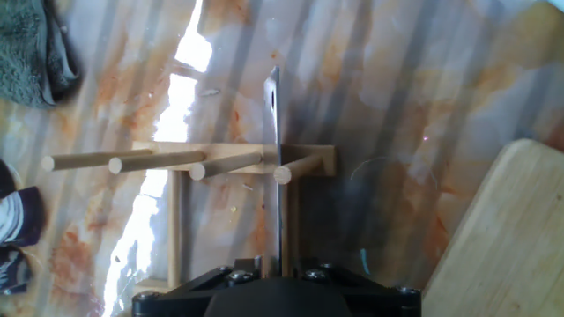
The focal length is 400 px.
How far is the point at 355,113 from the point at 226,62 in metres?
0.10

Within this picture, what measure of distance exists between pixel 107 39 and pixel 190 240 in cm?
17.7

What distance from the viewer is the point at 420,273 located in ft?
0.89

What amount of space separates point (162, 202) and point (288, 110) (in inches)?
5.02

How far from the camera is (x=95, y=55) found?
331mm

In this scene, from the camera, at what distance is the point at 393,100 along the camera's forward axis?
272 millimetres

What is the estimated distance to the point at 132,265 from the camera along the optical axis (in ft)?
1.08

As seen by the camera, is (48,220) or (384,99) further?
(48,220)

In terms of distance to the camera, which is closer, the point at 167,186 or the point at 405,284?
the point at 405,284

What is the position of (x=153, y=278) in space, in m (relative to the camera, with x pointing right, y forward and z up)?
(-0.107, 0.326, -0.101)

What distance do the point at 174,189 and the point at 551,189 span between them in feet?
0.82

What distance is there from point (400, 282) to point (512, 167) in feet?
0.34

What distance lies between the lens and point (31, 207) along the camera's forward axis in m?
0.34

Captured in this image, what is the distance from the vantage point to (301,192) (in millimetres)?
291

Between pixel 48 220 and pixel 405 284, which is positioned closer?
pixel 405 284

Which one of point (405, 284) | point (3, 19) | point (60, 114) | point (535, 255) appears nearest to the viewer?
point (535, 255)

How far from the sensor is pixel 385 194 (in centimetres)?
27.6

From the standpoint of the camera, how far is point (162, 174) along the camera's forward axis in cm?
32.0

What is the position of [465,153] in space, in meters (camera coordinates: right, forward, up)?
(0.118, 0.262, 0.001)

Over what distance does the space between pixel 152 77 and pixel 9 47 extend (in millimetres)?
109

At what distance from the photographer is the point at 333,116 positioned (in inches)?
11.12

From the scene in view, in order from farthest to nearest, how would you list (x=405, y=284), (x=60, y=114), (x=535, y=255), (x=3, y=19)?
(x=60, y=114) → (x=3, y=19) → (x=405, y=284) → (x=535, y=255)

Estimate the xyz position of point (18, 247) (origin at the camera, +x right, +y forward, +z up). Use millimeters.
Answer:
(-238, 357, -83)
